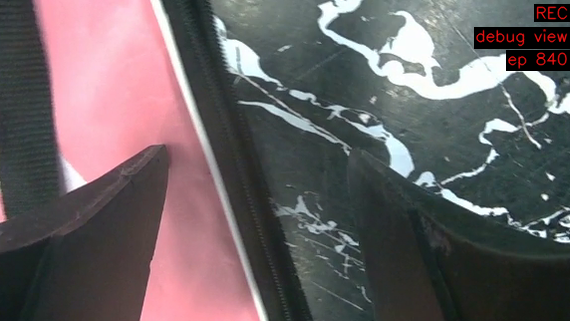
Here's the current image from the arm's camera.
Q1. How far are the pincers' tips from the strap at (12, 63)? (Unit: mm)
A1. 87 mm, roughly.

